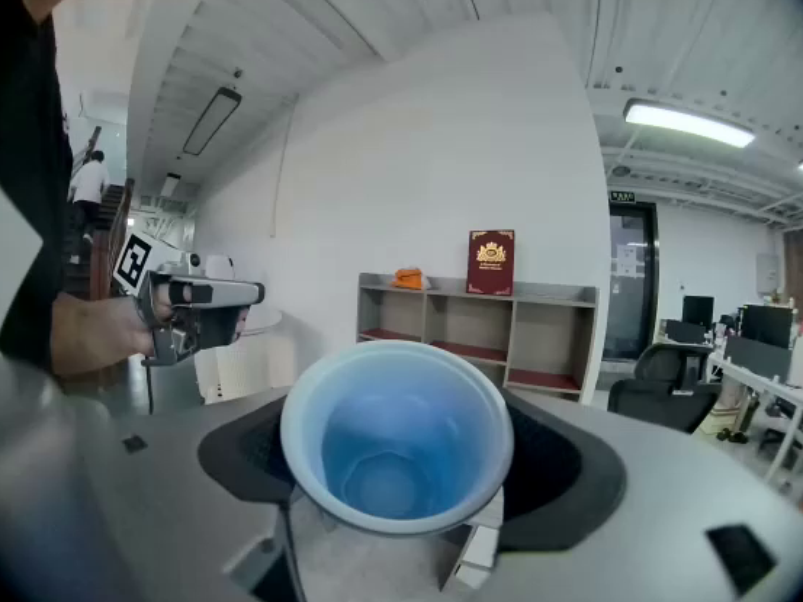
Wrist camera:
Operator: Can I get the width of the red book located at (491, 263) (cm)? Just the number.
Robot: 16.0
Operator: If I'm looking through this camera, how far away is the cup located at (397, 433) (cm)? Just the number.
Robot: 10.0
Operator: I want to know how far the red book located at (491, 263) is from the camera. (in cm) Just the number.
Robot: 72.1
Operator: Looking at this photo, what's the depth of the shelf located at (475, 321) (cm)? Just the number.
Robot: 84.3
